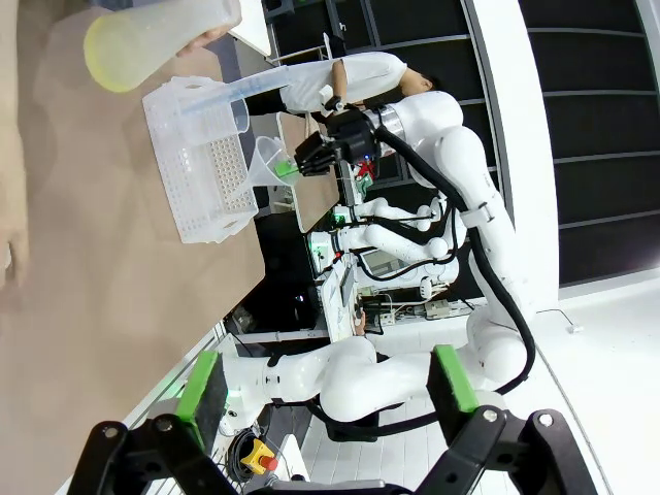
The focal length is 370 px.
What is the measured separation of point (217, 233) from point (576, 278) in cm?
542.6

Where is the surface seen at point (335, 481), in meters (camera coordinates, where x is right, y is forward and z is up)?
(0.056, 2.620, -1.818)

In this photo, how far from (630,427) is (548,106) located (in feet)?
12.620

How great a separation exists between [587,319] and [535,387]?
156.6 centimetres

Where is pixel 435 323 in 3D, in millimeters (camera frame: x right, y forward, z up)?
(1407, 4720, -902)

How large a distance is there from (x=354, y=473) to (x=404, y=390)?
2.469m

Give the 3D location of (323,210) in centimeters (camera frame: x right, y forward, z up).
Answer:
(-3.3, 224.2, 26.4)

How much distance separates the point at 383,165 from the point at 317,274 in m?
3.124

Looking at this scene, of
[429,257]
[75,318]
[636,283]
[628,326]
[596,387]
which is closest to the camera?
[75,318]

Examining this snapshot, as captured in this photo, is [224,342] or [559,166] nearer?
[224,342]

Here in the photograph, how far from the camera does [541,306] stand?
182.07 inches

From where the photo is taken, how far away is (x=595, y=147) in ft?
13.020

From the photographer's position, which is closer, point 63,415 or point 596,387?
point 63,415

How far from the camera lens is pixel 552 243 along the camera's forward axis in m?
4.397

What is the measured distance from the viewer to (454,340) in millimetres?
4240

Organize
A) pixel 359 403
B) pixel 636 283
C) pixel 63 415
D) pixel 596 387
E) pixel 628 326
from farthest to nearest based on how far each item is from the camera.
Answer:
1. pixel 636 283
2. pixel 628 326
3. pixel 596 387
4. pixel 359 403
5. pixel 63 415

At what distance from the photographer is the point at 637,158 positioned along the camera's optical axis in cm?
383.4

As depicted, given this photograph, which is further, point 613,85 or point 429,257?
point 613,85

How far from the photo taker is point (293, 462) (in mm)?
1121

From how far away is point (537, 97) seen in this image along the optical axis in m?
3.948

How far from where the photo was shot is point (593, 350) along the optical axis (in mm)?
3268

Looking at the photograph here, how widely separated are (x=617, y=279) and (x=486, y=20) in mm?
4081

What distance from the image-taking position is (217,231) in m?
0.644
